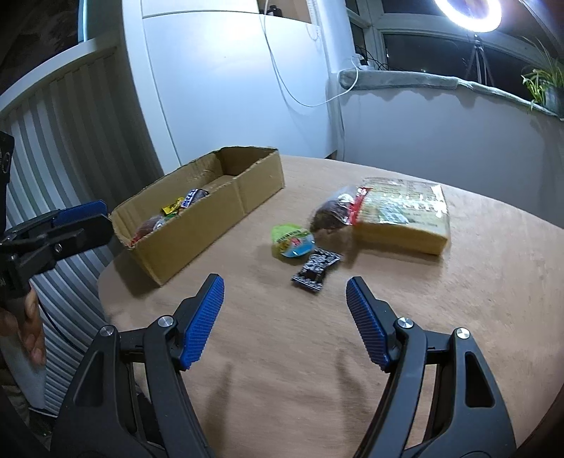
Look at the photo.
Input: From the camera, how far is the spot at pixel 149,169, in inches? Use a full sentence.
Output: Relative to the camera, the spot at pixel 149,169 sits at a depth of 16.7 inches.
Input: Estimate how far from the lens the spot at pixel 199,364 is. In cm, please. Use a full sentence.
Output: Relative to the camera, the spot at pixel 199,364 sits at a depth of 13.9 centimeters.
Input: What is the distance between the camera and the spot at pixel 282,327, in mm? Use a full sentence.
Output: Along the camera's viewing axis, the spot at pixel 282,327 is 160 millimeters out.
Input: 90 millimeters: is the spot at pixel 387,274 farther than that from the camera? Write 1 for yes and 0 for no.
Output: 1
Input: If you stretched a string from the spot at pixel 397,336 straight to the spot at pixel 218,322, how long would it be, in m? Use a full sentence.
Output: The spot at pixel 397,336 and the spot at pixel 218,322 are 0.151 meters apart.
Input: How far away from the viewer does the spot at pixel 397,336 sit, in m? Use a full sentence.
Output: In camera coordinates, the spot at pixel 397,336 has a depth of 0.068 meters.
